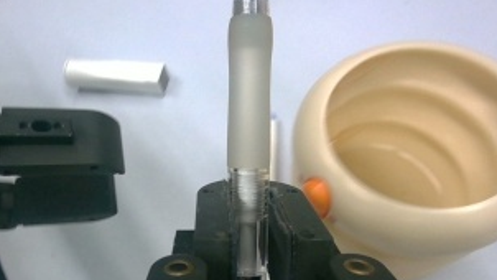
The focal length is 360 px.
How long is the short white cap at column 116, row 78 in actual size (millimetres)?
90 mm
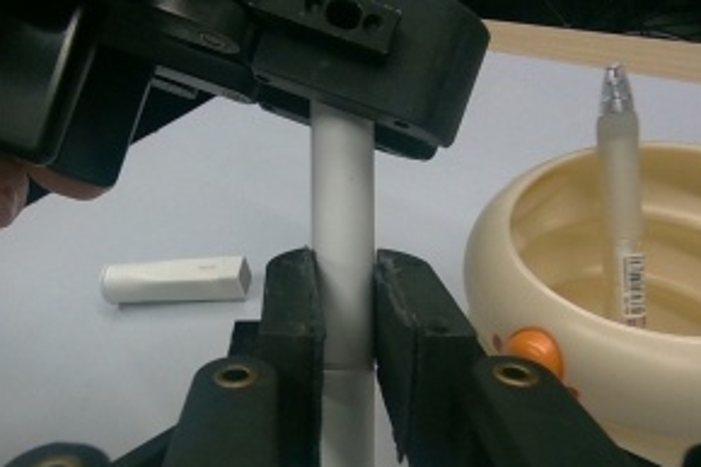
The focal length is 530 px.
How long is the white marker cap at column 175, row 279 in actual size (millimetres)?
89 mm
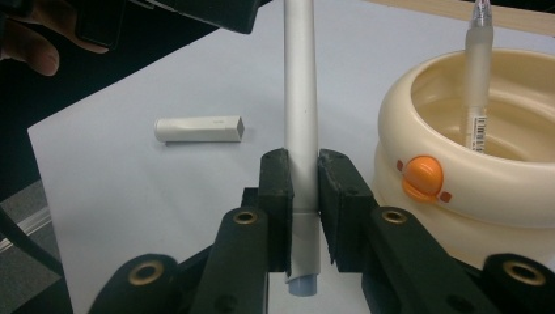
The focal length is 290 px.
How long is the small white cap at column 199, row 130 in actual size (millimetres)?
91 mm
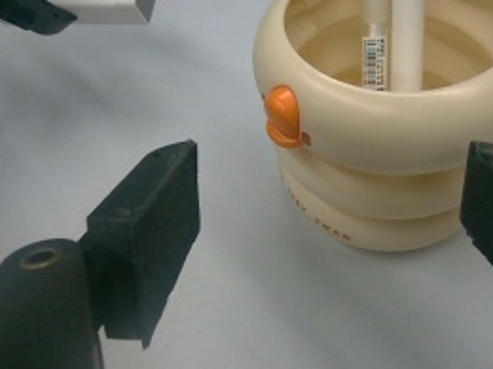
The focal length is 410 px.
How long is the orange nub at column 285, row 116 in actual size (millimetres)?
20 mm
